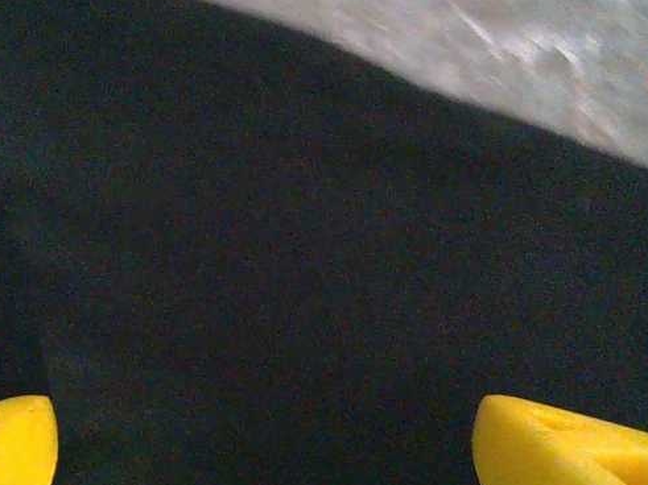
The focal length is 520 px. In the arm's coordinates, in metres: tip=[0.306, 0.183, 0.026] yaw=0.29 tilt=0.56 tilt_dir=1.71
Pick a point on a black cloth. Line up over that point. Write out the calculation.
Black cloth: at (265, 266)
Spot straight below the gripper: (260, 404)
Gap right in the picture ≈ 0.001 m
Gap up in the picture ≈ 0.028 m
Picture right, in the arm's axes = (cos(yaw), sin(yaw)) = (cos(0.29), sin(0.29)) = (0.958, 0.286)
Picture up, in the arm's axes = (-sin(yaw), cos(yaw)) = (-0.286, 0.958)
Move = gap right × picture right + gap up × picture up = 0.001 × (0.958, 0.286) + 0.028 × (-0.286, 0.958) = (-0.007, 0.027) m
Target = tip + move = (0.306, 0.183) + (-0.007, 0.027) = (0.299, 0.210) m
Length of the move = √((-0.007)² + 0.027²) = 0.028 m
Lined up to begin with (within 0.02 m)? 0.028 ≥ 0.02, so no
